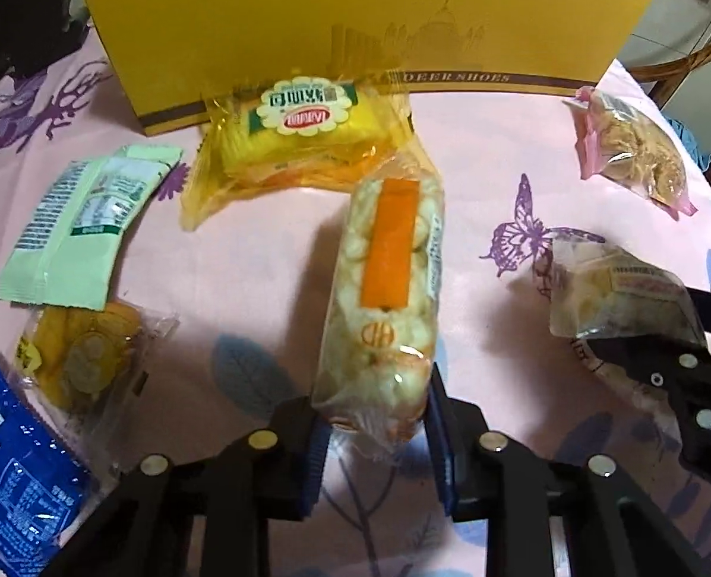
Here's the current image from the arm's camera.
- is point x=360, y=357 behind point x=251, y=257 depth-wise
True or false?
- false
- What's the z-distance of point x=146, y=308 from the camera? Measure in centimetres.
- 11.6 centimetres
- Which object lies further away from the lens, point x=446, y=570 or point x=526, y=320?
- point x=526, y=320
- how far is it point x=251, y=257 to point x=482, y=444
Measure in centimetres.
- 9.5 centimetres
